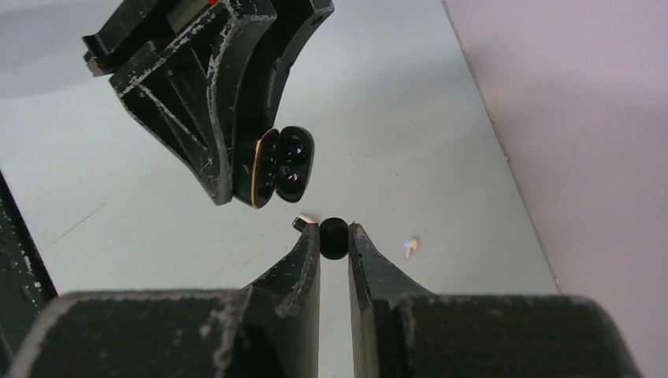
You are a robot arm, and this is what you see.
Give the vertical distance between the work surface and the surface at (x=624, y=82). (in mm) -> around 208 mm
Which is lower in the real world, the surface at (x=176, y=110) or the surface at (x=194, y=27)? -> the surface at (x=176, y=110)
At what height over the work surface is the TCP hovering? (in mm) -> around 314 mm
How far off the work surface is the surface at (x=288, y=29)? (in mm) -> around 303 mm
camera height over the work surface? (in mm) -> around 451 mm
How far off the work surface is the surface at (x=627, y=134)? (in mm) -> around 189 mm
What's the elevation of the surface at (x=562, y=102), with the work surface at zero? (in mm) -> around 123 mm
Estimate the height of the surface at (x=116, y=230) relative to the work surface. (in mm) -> around 0 mm
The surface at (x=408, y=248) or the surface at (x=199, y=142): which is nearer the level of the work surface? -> the surface at (x=408, y=248)
